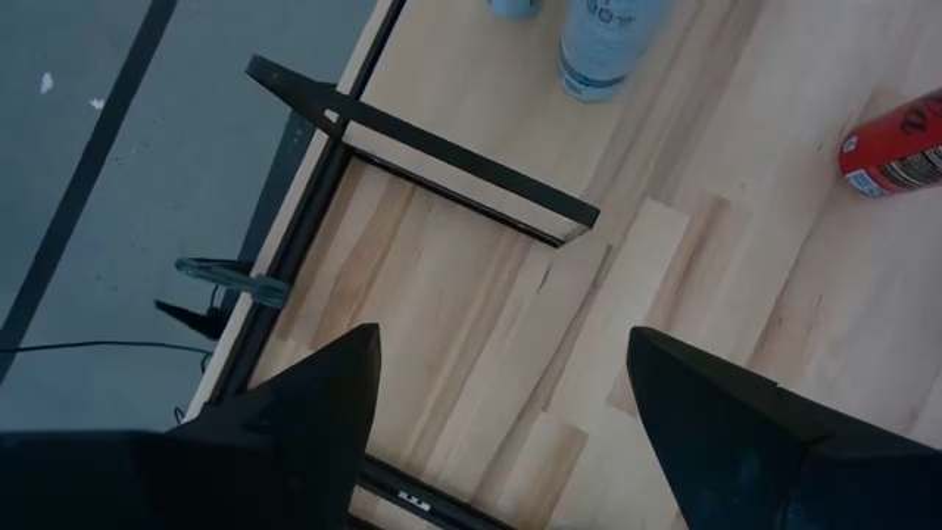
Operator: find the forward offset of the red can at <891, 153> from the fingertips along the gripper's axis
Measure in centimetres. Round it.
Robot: 25 cm.
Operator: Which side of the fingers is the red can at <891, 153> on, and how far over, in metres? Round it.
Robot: 0.29 m to the right.
